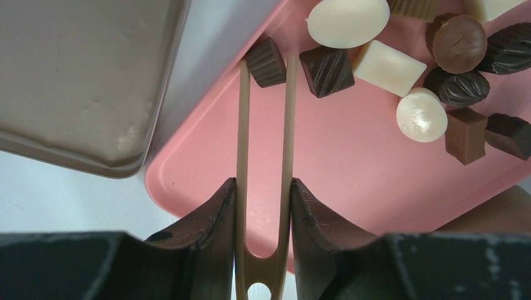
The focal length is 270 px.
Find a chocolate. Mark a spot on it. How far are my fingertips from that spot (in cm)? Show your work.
Where the fingertips would meet: at (263, 183), depth ≈ 14.9 cm
Chocolate: at (456, 35), depth ≈ 14.2 cm
Forward = object depth - fingertip depth = 14.2 - 14.9 = -0.7 cm
Right of the fingertips ≈ 10.3 cm
Down from the fingertips ≈ -7.9 cm
Total distance = √(forward² + right² + down²) = √((-0.7)² + 10.3² + (-7.9)²) = 13.0 cm
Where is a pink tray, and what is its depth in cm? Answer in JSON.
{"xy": [387, 179], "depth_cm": 21.5}
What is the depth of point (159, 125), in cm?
18.2
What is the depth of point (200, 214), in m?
0.093
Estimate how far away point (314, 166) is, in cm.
20.6
